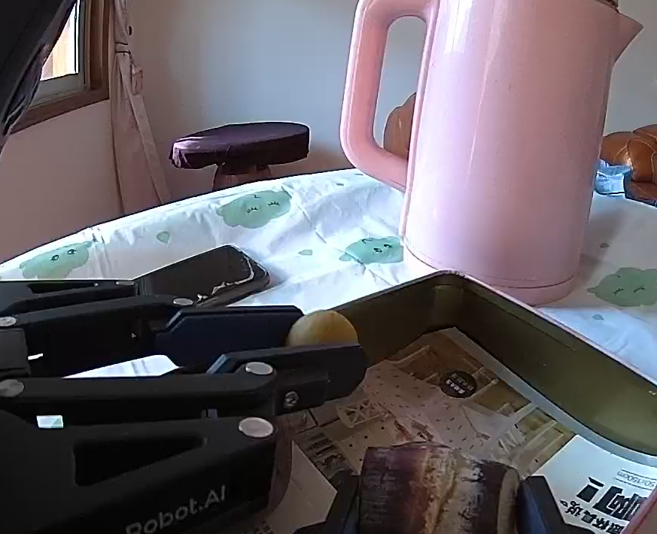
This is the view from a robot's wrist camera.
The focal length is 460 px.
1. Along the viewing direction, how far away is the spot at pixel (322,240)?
38.6 centimetres
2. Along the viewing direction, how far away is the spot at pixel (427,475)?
9.5 centimetres
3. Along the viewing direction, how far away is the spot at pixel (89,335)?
12.6 centimetres
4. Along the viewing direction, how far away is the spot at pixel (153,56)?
214.3 centimetres
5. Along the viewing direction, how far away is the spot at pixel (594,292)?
31.1 centimetres
